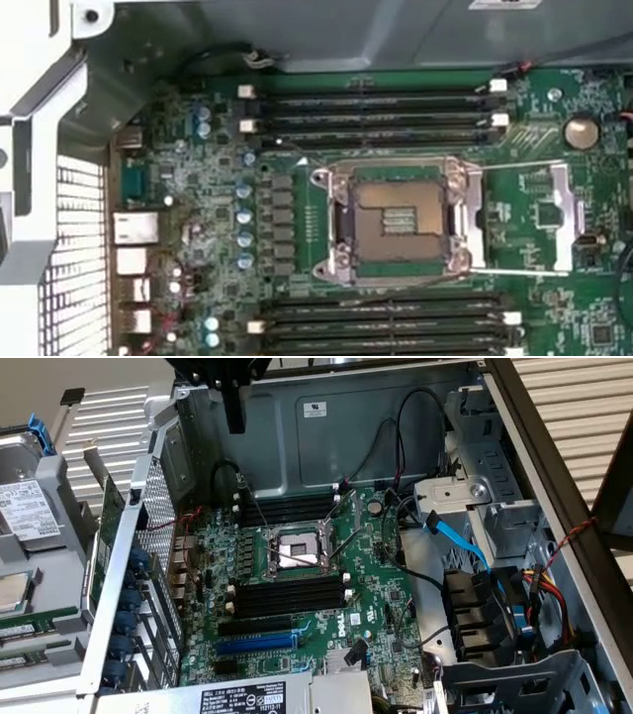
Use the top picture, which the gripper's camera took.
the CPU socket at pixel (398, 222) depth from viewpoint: 357 millimetres.
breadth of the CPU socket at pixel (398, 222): 87 millimetres.
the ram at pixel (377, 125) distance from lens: 359 millimetres.
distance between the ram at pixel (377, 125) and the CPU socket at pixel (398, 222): 59 millimetres.
